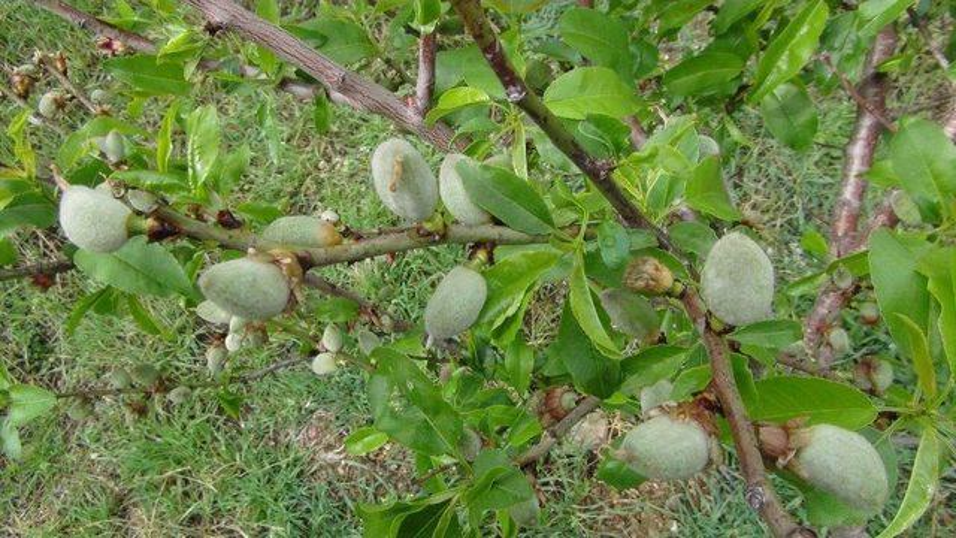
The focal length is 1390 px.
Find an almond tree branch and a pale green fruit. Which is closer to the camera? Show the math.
Almond tree branch: pixel (852, 190), depth ~ 57.0 cm
Pale green fruit: pixel (841, 467), depth ~ 35.7 cm
Depths: 35.7 < 57.0
Closer: pale green fruit
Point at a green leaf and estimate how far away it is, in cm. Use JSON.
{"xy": [811, 402], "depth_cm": 40.1}
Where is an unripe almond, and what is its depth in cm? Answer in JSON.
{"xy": [738, 281], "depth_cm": 37.2}
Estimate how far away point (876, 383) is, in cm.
48.6
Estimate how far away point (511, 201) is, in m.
0.387
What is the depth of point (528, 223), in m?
0.391
